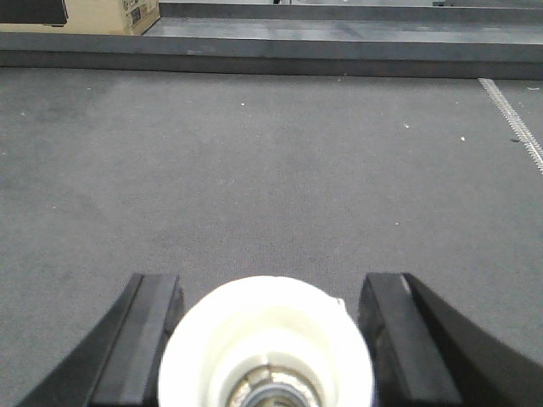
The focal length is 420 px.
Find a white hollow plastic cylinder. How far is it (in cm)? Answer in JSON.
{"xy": [255, 322], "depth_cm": 10.2}
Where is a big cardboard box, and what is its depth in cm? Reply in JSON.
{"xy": [125, 17], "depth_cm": 88.3}
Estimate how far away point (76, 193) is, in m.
0.638
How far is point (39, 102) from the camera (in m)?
0.824
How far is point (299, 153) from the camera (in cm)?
72.5
